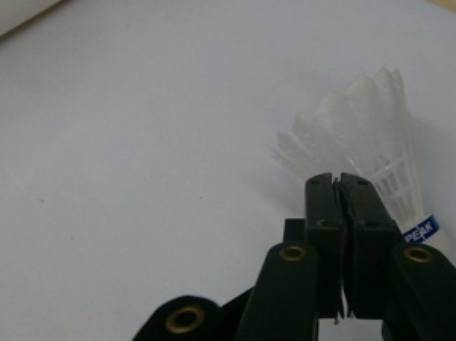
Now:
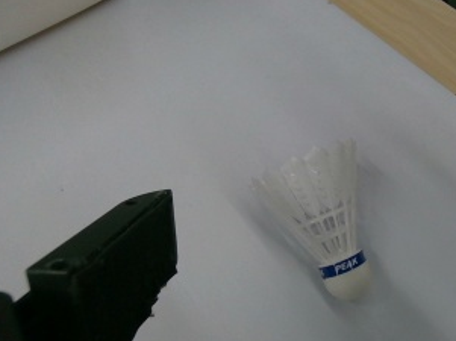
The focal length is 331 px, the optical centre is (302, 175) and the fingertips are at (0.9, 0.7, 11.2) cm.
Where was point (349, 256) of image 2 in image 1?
[418, 222]
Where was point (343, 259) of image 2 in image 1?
[411, 228]
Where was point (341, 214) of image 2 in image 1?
[402, 167]
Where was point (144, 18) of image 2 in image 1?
[124, 5]
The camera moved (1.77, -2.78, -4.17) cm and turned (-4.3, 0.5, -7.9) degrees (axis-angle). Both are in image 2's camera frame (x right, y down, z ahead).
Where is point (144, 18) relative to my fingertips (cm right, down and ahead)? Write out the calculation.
In image 1: (124, 5)
Lens distortion: small
With the camera's turn undone = (124, 5) rotated by (4.3, -0.5, 7.9) degrees = (140, -53)
Parallax in y = -53 − 18 = -71 px
Pixels from centre = -53 − 175 = -228 px
Depth = (focal length × move down − pixels from centre × move ahead) ÷ parallax = (331 × (-2.78) − (-228) × (-4.17)) ÷ (-71) = (-920.18 − 950.76) ÷ (-71) = -1870.94 ÷ (-71) = 26.4 cm
Right of the camera ≈ -12.7 cm
Down from the camera ≈ -12.6 cm
Offset = (right, down, depth) − fingertips = (-12.7, -12.6, 26.4) − (0.9, 0.7, 11.2) = (-13.6, -13.3, 15.2) cm
Would the fingertips close on that exact spot? no
